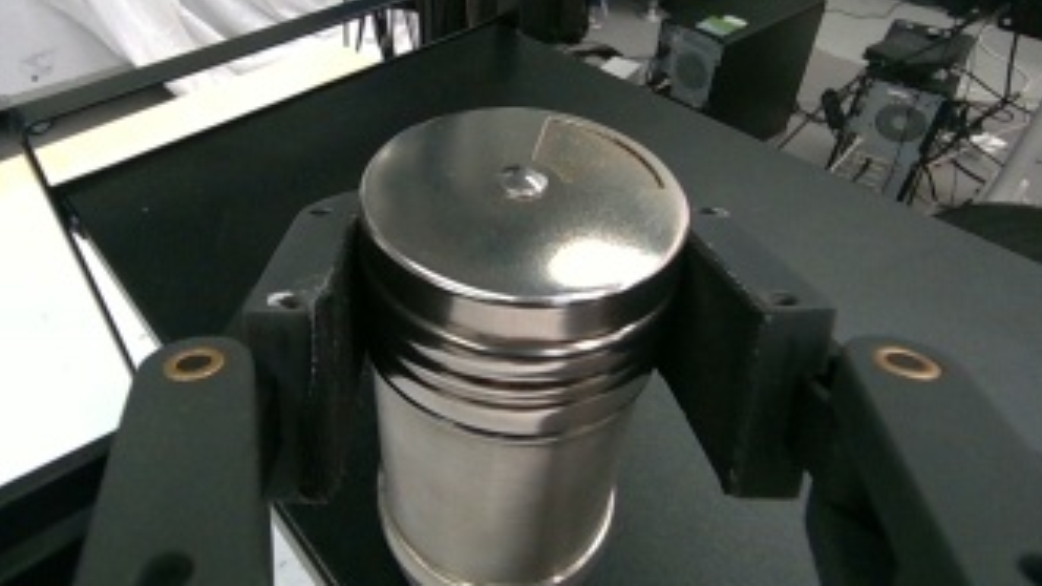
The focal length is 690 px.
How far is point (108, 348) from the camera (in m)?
0.369
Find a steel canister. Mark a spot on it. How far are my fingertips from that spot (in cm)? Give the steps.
Where the fingertips would meet: pixel (497, 245), depth ≈ 11.2 cm
Steel canister: pixel (524, 218), depth ≈ 7.7 cm
Forward = object depth - fingertip depth = 7.7 - 11.2 = -3.5 cm
Right of the fingertips ≈ 0.0 cm
Down from the fingertips ≈ -0.5 cm
Straight-line distance = √(forward² + right² + down²) = √((-3.5)² + 0.0² + (-0.5)²) = 3.5 cm
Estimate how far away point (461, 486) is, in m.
0.082
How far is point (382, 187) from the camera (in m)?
0.082
